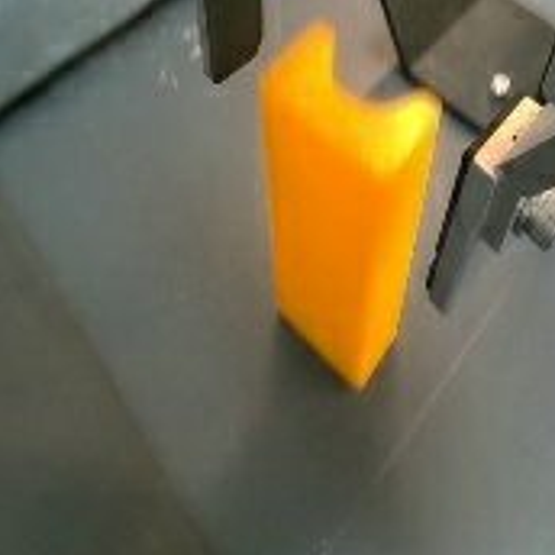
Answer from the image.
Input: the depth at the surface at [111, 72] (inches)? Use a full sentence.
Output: Looking through the camera, the surface at [111, 72] is about 12.1 inches away.
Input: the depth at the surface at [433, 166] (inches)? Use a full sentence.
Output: Looking through the camera, the surface at [433, 166] is about 10.4 inches away.
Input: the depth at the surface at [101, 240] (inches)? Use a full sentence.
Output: Looking through the camera, the surface at [101, 240] is about 10.0 inches away.
